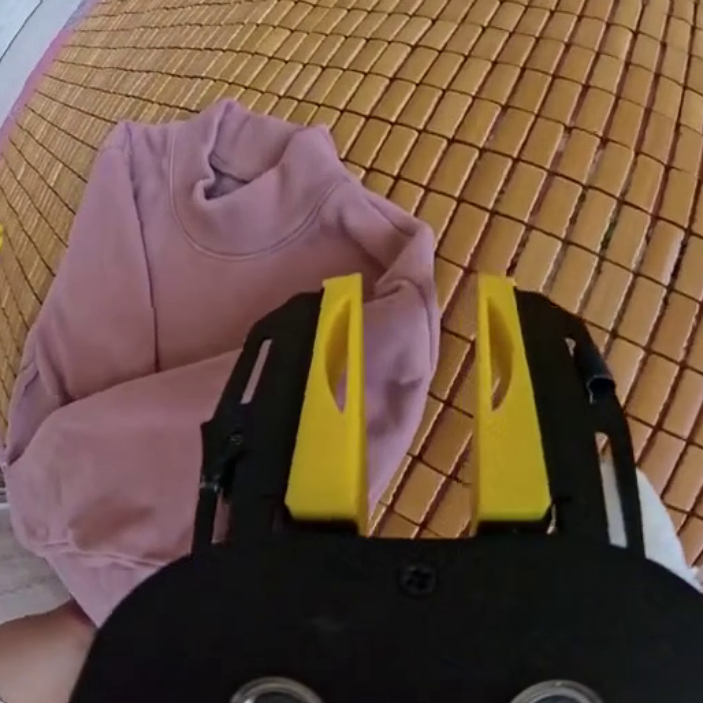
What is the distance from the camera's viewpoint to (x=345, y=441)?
76 mm

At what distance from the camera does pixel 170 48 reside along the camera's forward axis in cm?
37.9

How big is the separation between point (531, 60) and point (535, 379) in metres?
0.28

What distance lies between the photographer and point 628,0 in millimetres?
177

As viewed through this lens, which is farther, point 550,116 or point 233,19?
point 233,19

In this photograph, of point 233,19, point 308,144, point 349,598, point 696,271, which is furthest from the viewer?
point 233,19

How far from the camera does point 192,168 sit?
302 millimetres

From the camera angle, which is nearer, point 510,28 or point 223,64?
point 510,28

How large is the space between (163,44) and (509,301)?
58.3 cm

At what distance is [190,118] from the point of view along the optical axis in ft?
1.09

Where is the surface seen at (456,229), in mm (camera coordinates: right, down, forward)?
(67, -79, 232)

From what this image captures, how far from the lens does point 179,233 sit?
0.31 meters

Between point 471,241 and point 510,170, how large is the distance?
0.194 ft

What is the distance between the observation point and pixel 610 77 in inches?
7.51

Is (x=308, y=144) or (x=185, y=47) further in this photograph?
(x=185, y=47)

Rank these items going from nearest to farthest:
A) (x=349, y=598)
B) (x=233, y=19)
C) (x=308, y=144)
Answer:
(x=349, y=598) < (x=308, y=144) < (x=233, y=19)

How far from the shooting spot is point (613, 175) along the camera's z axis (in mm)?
194

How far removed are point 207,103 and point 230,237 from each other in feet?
0.57

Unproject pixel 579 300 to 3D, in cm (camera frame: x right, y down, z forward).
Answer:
(13.7, -2.7, 20.3)

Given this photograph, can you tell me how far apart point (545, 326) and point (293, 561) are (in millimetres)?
76

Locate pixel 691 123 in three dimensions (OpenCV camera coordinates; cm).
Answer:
(24.4, -15.6, 16.8)

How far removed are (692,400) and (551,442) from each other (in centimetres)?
19.6

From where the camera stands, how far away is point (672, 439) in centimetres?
17.7
